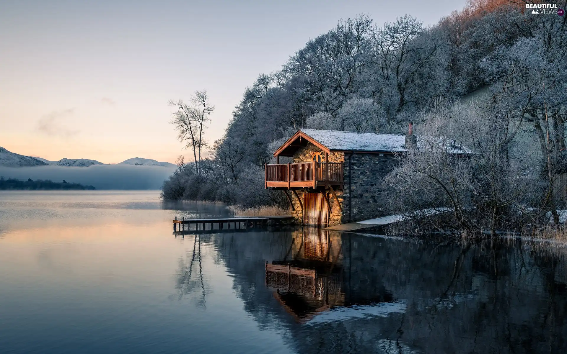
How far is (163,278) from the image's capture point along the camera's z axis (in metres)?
14.9

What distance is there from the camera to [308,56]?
4884 centimetres

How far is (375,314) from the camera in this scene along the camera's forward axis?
10398 mm

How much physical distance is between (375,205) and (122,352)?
72.3 feet

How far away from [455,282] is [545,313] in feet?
11.0

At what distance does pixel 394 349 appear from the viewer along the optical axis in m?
8.30

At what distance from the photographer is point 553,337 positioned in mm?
8992

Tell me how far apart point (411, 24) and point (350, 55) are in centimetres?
649

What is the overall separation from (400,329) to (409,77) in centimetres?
4297

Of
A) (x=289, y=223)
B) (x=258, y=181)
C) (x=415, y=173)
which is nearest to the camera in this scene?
(x=415, y=173)

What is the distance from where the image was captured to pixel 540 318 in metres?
10.2

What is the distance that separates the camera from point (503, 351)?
324 inches

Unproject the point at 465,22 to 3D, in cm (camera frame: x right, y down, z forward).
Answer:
(2428, -2065, 6431)

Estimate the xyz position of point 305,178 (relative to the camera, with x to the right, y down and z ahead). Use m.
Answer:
(1.27, 0.09, 27.56)

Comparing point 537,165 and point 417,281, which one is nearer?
point 417,281

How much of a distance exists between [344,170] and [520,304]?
55.2ft

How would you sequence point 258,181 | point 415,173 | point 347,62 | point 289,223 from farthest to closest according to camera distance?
point 347,62
point 258,181
point 289,223
point 415,173

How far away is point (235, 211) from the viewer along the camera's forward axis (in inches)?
1688

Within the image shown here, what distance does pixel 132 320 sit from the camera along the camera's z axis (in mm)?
10266

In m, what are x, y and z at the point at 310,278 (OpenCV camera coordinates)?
(0.80, 3.04, 14.36)

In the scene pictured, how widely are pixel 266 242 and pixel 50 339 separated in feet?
49.1

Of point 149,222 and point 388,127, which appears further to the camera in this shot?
point 388,127
